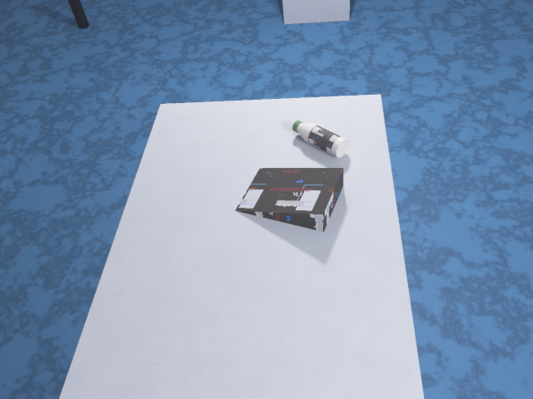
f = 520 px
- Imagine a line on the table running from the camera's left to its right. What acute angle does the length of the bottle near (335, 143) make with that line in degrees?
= 43
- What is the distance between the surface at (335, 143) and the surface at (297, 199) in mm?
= 195
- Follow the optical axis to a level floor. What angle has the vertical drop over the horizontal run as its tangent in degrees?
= 46
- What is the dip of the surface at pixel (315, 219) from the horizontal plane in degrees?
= 89
